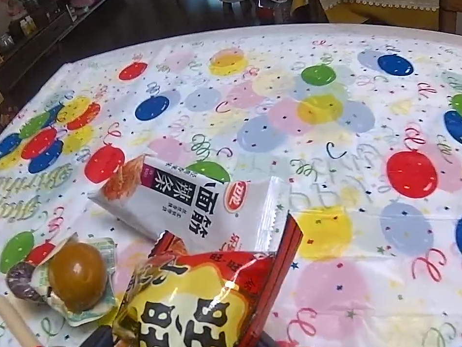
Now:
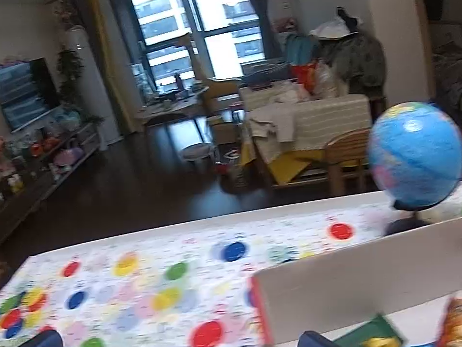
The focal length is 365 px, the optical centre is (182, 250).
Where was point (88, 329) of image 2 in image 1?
[186, 149]
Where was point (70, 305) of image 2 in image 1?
[144, 114]
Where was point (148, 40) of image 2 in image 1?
out of view
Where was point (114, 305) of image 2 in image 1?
[227, 113]
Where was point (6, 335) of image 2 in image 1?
[31, 168]
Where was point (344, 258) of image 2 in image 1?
out of view
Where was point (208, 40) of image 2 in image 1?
out of view
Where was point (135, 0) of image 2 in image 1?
out of view
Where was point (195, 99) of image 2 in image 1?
out of view
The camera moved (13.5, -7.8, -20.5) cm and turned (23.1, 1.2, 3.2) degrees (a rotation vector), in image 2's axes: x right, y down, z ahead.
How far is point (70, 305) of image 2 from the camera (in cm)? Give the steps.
In image 1: (144, 114)
Lens distortion: too large to triangulate
Depth by eye ≈ 58.2 cm
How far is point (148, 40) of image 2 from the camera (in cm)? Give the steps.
In image 1: out of view, so can't triangulate
Depth by eye ≈ 432.7 cm
